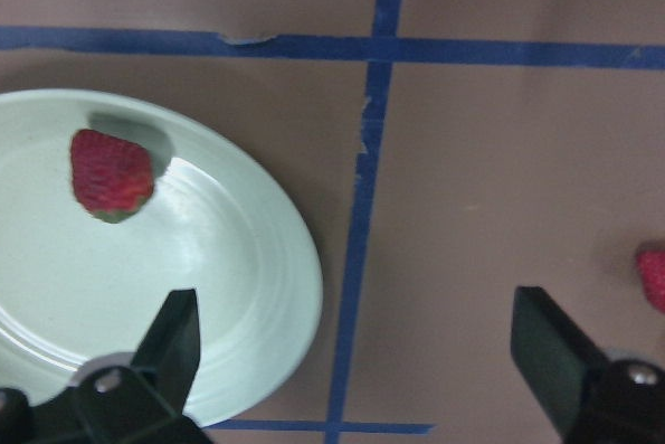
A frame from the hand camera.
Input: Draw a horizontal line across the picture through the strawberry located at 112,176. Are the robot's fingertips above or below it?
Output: below
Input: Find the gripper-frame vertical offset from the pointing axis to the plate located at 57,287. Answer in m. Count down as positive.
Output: 0.036
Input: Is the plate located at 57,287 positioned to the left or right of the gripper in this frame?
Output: left
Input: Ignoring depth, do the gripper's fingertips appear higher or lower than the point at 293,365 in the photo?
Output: higher
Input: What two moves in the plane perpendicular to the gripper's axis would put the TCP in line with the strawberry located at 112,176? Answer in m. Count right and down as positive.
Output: -0.089, -0.030
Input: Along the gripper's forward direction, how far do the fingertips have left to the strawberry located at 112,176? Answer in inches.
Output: 1.6
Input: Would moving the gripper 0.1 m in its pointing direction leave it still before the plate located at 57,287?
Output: no
